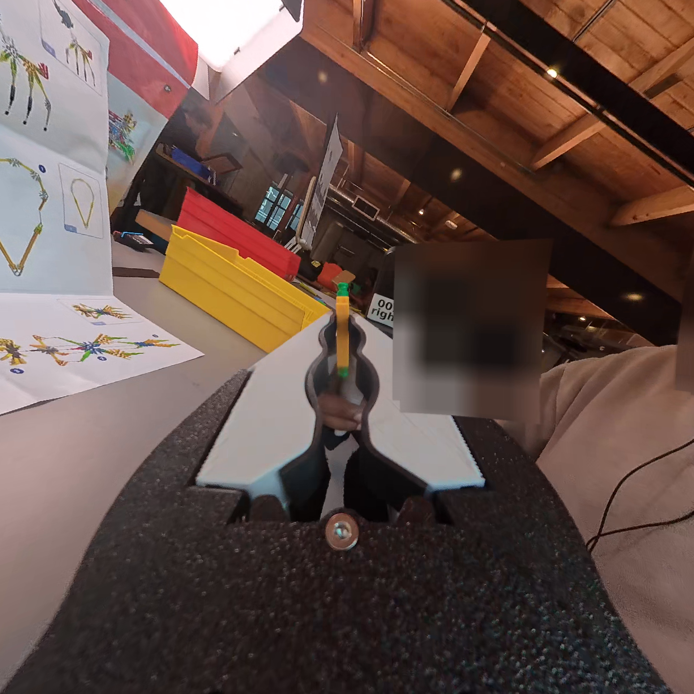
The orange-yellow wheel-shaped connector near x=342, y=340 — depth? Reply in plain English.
13.8 cm from the camera.
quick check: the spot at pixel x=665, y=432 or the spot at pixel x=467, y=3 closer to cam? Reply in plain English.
The nearer one is the spot at pixel x=665, y=432.
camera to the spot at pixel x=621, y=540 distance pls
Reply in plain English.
Looks like 21.7 cm.
